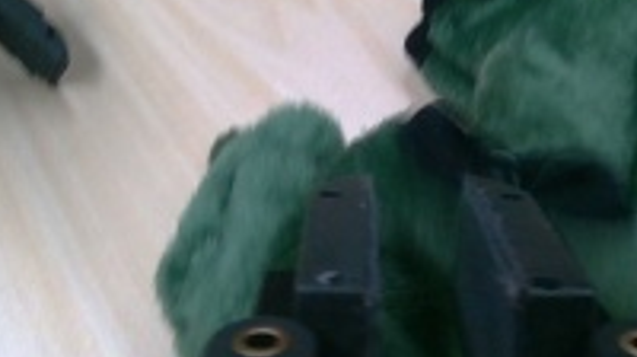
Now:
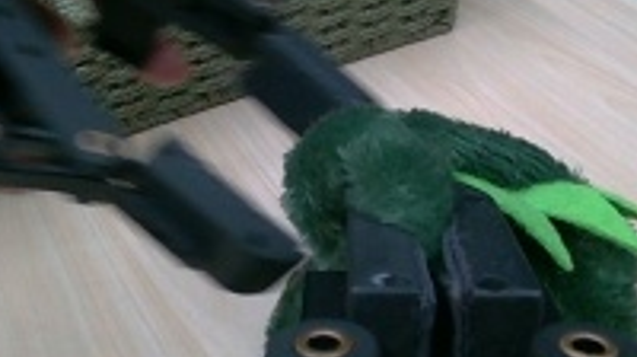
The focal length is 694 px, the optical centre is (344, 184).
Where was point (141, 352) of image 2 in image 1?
[190, 87]
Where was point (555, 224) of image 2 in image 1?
moved
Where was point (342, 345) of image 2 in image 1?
on the gripper
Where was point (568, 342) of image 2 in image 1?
on the gripper
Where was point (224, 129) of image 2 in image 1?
out of view
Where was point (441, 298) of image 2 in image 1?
on the gripper
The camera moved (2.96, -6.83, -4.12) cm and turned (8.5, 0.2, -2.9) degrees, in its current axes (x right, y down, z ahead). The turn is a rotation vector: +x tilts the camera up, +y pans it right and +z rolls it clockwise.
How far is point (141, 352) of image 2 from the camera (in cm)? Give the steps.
Same point in image 1: (190, 87)
Lens distortion: small
Corrected for the turn = (190, 87) rotated by (-8.5, -0.2, 2.9) degrees = (192, 183)
Shift in y = 183 - 352 = -169 px
Pixels from centre = 183 - 184 = -1 px
Depth = (focal length × move down - pixels from centre × move ahead) / shift = (694 × (-6.83) - (-1) × (-4.12)) / (-169) = (-4740.02 - 4.12) / (-169) = -4744.14 / (-169) = 28.1 cm
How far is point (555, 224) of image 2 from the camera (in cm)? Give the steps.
Same point in image 1: it moved, so can't triangulate
Depth by eye ≈ 10.0 cm
